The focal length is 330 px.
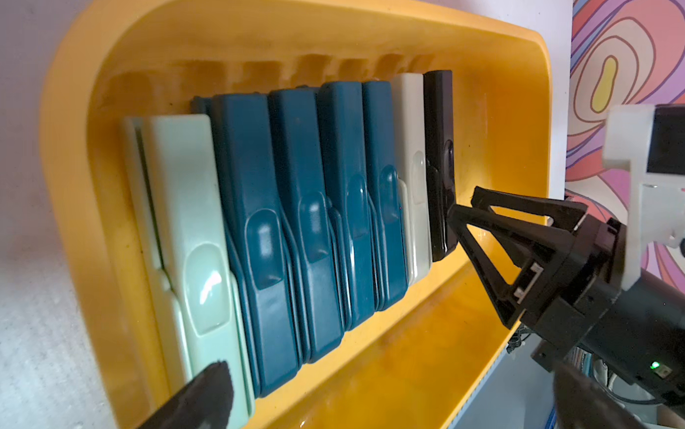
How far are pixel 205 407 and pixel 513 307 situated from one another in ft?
0.61

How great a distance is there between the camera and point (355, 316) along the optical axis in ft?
0.67

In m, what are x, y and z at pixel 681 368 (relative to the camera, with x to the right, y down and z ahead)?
(0.175, 0.075, 0.153)

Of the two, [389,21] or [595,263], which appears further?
[595,263]

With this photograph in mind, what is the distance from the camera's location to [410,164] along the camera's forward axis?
21.6 cm

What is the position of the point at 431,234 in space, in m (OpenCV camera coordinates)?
(0.070, 0.014, 0.248)

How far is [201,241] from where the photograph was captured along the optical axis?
0.14m

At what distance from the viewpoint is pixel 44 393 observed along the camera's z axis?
149 mm

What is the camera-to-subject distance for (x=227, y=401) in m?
0.10

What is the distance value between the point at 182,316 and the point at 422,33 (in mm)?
175

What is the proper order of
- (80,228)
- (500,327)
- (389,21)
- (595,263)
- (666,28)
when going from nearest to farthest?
(80,228)
(389,21)
(595,263)
(500,327)
(666,28)

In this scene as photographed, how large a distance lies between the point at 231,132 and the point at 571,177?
0.71 m

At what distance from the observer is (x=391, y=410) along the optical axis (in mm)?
232

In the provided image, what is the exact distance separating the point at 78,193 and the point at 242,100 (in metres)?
0.07

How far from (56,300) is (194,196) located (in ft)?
0.22

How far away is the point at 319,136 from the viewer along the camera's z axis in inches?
6.99

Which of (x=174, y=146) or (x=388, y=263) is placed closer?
(x=174, y=146)

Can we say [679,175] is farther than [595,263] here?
No

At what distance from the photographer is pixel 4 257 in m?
0.14

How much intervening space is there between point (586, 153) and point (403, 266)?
0.59 meters

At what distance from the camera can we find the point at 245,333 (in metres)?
0.16

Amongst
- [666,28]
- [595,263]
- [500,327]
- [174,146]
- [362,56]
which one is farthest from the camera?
[666,28]

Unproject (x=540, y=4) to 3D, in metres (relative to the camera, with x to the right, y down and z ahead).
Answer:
(0.272, -0.270, 0.407)
